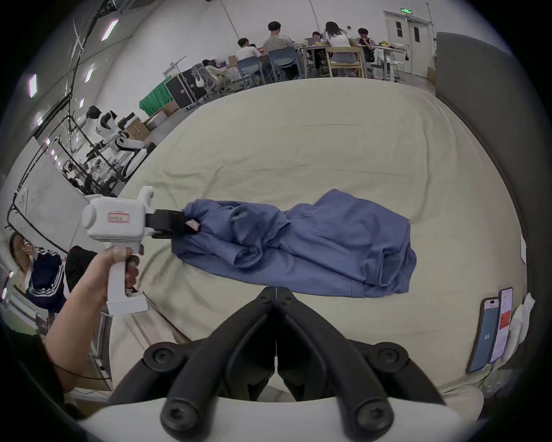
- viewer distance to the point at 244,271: 28.0 cm
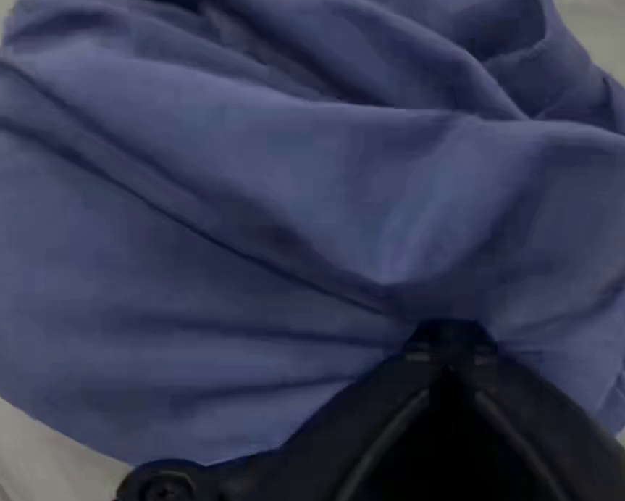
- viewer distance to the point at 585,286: 8.8 cm
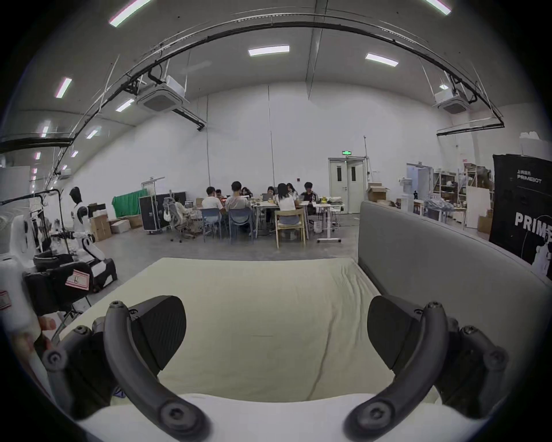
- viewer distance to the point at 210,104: 529.0 cm
